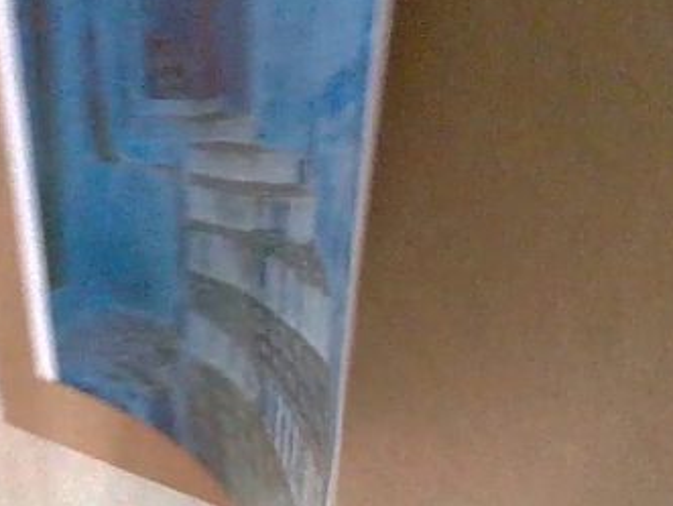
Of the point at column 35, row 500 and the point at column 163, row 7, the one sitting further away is the point at column 35, row 500.
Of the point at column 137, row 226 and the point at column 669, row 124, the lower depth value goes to the point at column 669, row 124.
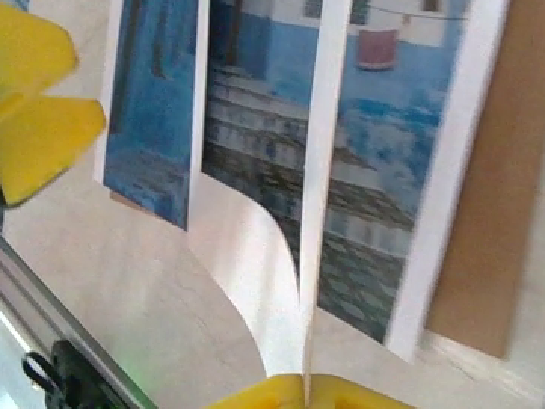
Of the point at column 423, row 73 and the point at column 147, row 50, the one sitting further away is the point at column 147, row 50.
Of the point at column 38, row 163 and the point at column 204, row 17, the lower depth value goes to the point at column 38, row 163.
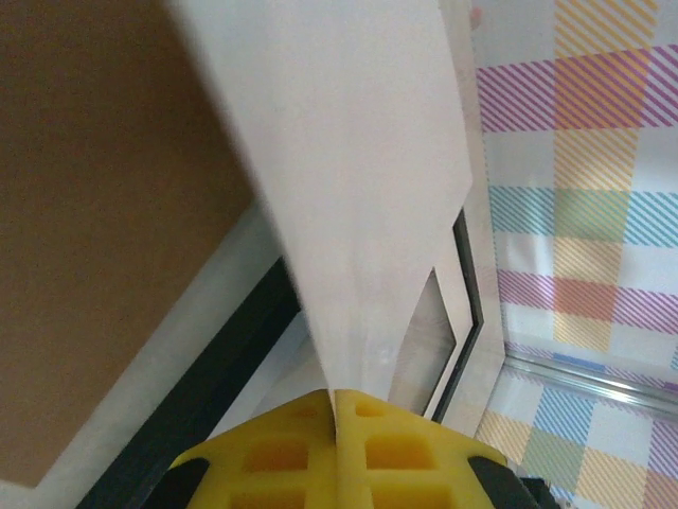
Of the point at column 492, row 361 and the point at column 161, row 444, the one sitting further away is the point at column 492, row 361.
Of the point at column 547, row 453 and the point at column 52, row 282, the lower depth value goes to the point at column 52, row 282.
